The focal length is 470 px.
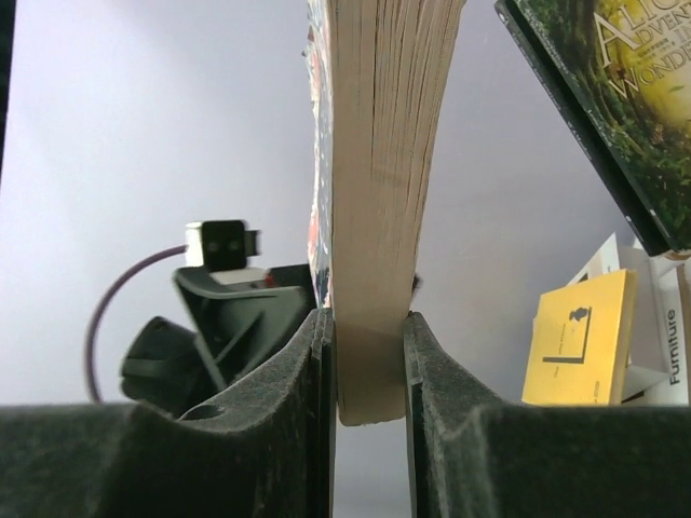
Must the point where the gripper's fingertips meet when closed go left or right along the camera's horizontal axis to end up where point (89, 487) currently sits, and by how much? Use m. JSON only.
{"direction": "left", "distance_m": 0.027}

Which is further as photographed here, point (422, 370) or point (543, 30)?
point (543, 30)

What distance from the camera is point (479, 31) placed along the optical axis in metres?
0.627

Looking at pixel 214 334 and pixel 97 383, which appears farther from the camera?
pixel 97 383

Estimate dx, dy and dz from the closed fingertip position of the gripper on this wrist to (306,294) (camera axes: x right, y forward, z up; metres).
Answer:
(-0.029, 0.104, 0.001)

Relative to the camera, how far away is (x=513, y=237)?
26.06 inches

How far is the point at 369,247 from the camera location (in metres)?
0.123

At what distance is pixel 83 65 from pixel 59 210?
0.215 m

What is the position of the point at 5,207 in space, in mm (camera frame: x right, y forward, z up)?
(-506, 745, 77)

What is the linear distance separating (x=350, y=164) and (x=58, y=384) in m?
0.836

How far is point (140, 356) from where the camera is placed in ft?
1.227

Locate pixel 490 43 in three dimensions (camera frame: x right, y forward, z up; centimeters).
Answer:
(20.1, 62.8, 29.7)

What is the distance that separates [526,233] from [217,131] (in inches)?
18.48

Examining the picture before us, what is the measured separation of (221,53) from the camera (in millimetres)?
676

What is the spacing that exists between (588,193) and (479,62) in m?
0.242

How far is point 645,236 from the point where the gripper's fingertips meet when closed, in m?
0.268

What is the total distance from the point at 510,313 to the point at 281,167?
39.8cm

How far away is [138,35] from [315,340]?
723mm

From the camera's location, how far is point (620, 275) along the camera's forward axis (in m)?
0.426

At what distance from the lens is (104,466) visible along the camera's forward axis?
35mm

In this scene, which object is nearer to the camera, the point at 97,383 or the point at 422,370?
the point at 422,370

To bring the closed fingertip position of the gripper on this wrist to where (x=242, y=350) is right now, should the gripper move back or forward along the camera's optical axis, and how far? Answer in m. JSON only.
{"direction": "forward", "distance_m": 0.137}

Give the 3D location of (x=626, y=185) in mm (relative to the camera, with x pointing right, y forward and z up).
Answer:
(200, 314, 53)

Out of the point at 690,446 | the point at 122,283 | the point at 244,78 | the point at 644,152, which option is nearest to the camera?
the point at 690,446

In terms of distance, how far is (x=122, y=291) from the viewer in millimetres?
745

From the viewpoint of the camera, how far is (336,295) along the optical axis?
0.129m

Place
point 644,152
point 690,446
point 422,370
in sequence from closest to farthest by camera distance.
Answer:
point 690,446, point 422,370, point 644,152
